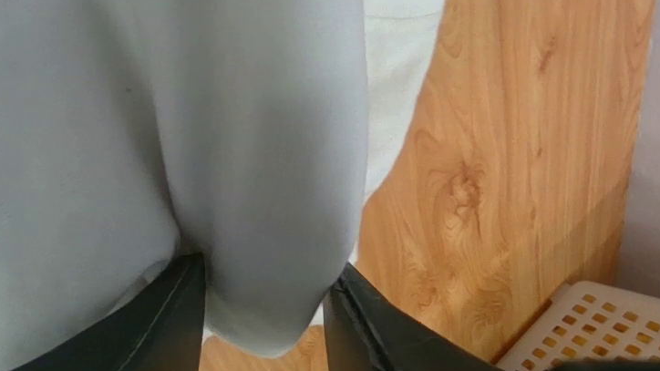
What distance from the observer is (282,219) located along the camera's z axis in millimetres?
139

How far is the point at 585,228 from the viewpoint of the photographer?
0.409m

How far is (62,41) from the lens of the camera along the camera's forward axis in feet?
0.433

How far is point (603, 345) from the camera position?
37.6 cm

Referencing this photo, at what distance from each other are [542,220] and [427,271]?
10.0 centimetres

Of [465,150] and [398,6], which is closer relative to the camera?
[398,6]

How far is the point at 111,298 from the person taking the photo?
0.535 feet

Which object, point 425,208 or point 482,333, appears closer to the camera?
point 425,208

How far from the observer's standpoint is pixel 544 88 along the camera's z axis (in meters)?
0.288

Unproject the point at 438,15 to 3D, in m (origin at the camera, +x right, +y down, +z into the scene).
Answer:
(0.036, -0.057, 0.203)

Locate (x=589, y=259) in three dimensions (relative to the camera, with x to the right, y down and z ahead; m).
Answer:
(0.184, 0.053, 0.442)

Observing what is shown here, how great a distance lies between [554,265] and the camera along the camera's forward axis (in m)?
0.404

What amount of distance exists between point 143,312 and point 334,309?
3.8 cm

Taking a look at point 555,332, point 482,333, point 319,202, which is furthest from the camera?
point 555,332

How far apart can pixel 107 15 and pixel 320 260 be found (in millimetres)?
77

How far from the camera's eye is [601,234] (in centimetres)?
43.5

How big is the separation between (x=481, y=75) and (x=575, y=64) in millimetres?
75

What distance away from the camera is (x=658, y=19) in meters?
0.330

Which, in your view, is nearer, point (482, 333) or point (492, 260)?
point (492, 260)

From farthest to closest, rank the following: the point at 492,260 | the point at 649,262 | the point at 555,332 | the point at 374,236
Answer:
the point at 649,262 → the point at 555,332 → the point at 492,260 → the point at 374,236

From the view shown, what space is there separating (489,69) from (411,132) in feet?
0.152

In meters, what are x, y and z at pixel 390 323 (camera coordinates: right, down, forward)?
(0.010, 0.023, 0.098)

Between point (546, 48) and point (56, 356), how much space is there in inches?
9.86
